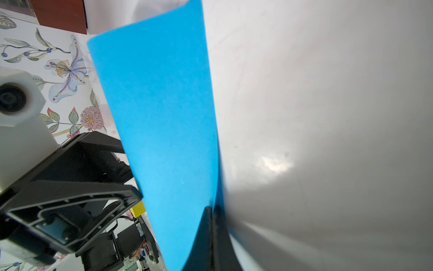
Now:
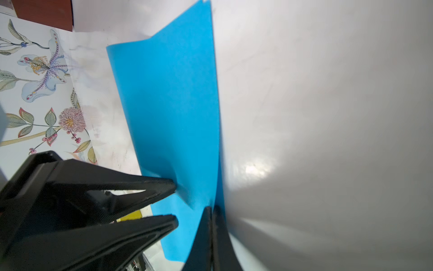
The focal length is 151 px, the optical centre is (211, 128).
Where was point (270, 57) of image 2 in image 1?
[242, 34]
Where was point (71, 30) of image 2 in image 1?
[85, 32]
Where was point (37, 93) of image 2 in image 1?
[61, 94]
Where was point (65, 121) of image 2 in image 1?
[86, 119]
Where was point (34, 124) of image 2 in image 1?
[59, 122]
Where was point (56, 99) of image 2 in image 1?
[77, 99]
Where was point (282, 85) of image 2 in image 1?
[255, 62]
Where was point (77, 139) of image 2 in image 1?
hidden
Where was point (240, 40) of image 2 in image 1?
[216, 22]
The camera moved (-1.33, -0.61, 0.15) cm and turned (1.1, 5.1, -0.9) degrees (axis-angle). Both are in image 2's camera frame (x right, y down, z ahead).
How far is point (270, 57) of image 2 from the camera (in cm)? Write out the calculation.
In image 1: (242, 34)
Lens distortion: small, but non-square pixels can throw off triangulation
Estimated depth ≈ 5.0 cm
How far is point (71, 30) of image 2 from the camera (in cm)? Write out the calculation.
In image 1: (85, 32)
Lens distortion: small, but non-square pixels can throw off triangulation
Estimated depth ≈ 27.2 cm
